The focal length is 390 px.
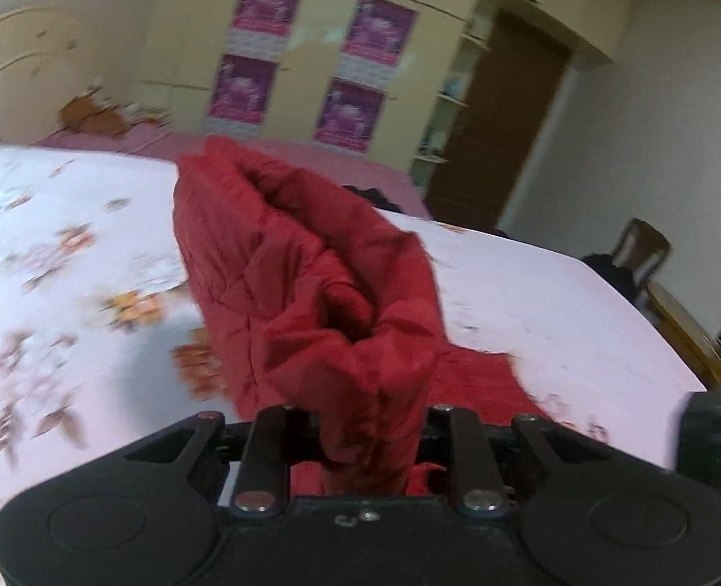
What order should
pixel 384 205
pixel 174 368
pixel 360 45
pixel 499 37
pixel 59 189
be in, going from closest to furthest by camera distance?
pixel 174 368
pixel 59 189
pixel 384 205
pixel 360 45
pixel 499 37

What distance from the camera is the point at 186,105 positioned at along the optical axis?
2101 mm

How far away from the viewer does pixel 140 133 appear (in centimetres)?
159.0

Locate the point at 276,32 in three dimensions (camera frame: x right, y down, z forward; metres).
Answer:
(-0.529, -1.611, 1.952)

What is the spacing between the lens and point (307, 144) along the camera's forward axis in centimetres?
241.3

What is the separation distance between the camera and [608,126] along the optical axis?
227.1cm

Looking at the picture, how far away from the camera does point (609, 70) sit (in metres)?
2.205

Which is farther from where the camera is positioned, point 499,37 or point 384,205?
point 499,37

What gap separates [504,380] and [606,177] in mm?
2645

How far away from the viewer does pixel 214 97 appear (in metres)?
2.112

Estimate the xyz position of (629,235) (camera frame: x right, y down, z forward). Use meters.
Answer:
(1.718, -0.378, 2.016)

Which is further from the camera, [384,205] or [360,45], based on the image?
[360,45]

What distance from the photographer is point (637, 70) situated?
1918 mm

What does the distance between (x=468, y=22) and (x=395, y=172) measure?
4.265 feet

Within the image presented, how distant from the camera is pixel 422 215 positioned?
1.648m

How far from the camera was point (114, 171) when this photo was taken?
0.588 metres

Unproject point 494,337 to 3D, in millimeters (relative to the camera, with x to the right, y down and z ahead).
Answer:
(195, 64, 535)

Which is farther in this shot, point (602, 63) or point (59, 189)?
point (602, 63)

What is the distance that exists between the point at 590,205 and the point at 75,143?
316.6 centimetres

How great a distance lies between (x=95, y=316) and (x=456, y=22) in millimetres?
2641

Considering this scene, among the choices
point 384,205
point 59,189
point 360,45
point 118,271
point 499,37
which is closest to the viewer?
point 118,271

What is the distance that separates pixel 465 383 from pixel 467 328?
0.458ft

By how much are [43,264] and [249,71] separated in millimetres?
2211
